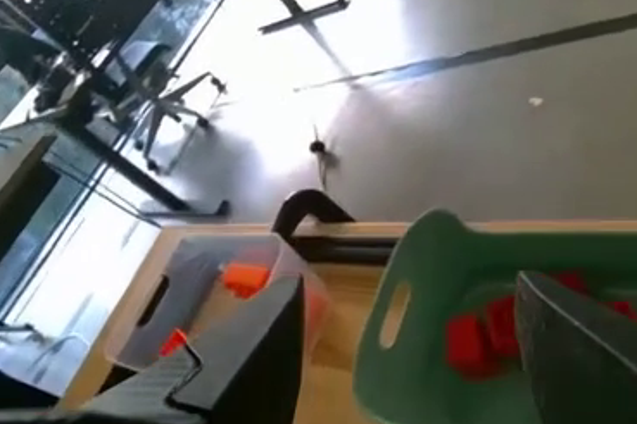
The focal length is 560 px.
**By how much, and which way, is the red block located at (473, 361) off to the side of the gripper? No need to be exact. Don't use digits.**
Right by two inches

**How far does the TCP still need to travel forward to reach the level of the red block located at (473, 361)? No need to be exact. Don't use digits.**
Eight inches

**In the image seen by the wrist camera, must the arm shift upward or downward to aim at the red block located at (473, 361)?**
Down

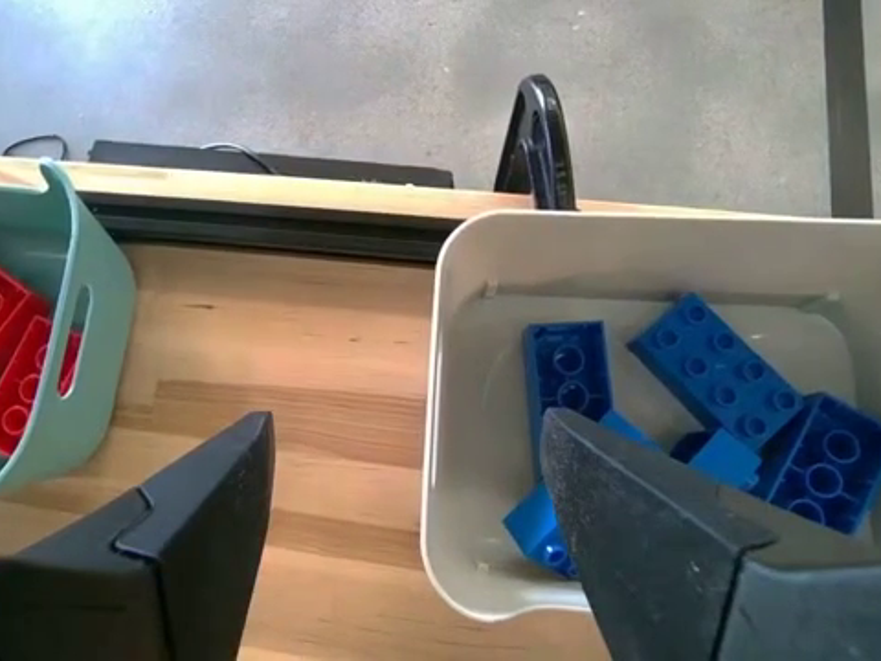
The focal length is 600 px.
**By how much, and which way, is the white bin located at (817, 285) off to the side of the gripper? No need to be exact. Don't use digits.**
Right by seven inches

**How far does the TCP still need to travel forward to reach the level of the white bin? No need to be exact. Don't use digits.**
Six inches

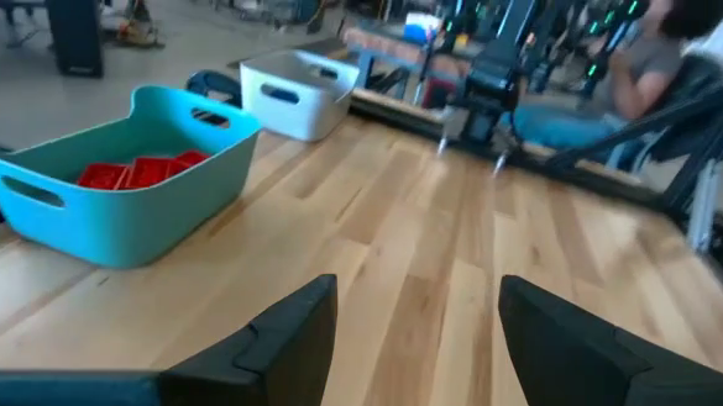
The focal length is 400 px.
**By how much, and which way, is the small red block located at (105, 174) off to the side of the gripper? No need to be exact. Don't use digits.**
Left by ten inches

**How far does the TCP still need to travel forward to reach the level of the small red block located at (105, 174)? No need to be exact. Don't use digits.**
Ten inches

